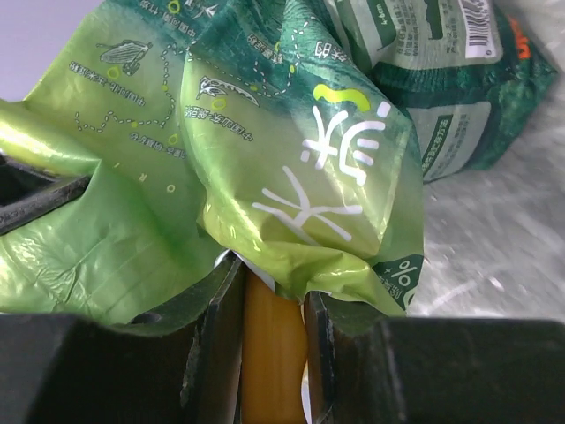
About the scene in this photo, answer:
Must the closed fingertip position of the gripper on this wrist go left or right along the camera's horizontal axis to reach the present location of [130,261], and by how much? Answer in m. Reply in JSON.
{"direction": "left", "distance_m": 0.051}

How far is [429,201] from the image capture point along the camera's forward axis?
9.22 inches

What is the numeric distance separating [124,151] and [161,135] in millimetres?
18

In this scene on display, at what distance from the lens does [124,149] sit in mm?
156

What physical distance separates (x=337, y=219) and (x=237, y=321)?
45 mm

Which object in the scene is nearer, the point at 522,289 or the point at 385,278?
the point at 385,278

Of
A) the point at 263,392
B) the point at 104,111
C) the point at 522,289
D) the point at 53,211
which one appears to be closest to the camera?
the point at 263,392

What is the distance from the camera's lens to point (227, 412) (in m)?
0.093

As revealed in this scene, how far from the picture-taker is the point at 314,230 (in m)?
0.104

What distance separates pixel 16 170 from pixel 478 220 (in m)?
0.243

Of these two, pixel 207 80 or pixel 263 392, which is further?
pixel 207 80

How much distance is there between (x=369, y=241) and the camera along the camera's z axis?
103 millimetres

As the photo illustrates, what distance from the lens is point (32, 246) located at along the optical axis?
0.117m

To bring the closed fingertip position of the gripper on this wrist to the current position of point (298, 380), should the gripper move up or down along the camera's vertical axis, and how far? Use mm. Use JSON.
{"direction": "down", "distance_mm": 32}

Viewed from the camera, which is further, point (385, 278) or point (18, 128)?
point (18, 128)

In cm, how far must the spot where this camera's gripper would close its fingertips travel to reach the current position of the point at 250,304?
3.7

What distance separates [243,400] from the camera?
0.105 meters

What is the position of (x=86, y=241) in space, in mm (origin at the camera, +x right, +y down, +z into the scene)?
(-70, 11, 118)

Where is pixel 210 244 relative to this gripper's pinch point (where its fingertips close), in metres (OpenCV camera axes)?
(-0.030, -0.003, 0.006)

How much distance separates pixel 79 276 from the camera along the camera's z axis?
0.380 ft

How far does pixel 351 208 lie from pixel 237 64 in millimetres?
69

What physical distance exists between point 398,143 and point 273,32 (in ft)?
0.223

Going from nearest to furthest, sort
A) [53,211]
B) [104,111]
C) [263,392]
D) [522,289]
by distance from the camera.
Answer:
[263,392] < [53,211] < [104,111] < [522,289]

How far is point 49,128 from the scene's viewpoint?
5.38 inches

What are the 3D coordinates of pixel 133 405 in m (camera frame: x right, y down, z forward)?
(-0.021, 0.026, 0.046)

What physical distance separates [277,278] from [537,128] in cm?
14.8

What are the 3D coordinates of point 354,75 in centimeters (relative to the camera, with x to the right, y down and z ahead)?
(2.1, -4.3, 11.0)
